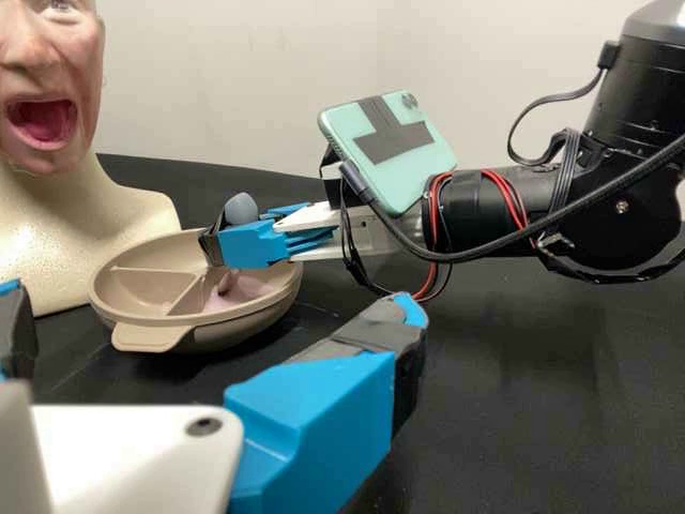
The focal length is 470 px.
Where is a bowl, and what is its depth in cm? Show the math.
Location: (119, 313)
Edges: (90, 291), (298, 291)
Span in the image = 298 - 90 = 208 px
Actual span ≈ 15.9 cm
Distance = focal length × actual span / span in the image = 470 × 15.9 / 208 = 35.9 cm
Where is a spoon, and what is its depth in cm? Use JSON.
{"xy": [238, 207], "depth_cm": 36.6}
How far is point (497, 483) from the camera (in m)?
0.28
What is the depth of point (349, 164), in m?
0.27
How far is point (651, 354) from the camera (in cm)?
36.2
